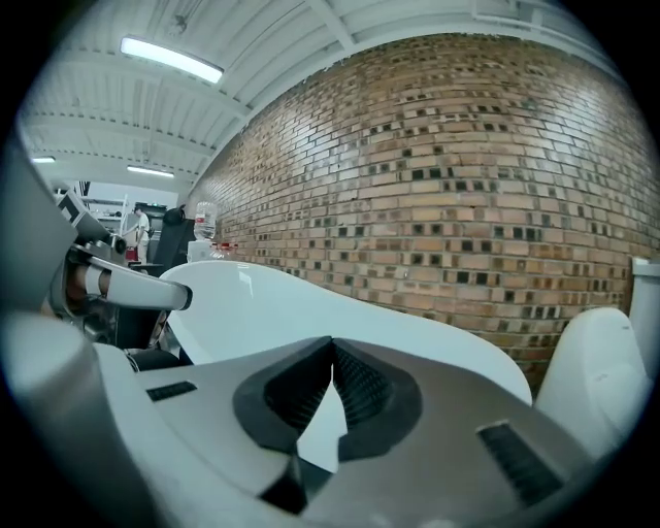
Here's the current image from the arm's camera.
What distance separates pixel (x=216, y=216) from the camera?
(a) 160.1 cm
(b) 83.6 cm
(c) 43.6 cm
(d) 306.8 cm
(a)
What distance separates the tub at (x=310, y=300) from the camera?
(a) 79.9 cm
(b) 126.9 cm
(a)
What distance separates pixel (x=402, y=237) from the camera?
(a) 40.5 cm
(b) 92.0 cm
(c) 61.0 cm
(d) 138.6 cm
(c)
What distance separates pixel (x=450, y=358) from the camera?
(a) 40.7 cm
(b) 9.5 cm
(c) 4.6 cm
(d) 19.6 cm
(a)
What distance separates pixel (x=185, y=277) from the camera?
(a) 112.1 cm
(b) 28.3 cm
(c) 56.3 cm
(c)
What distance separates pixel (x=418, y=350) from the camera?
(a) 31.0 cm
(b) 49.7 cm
(b)
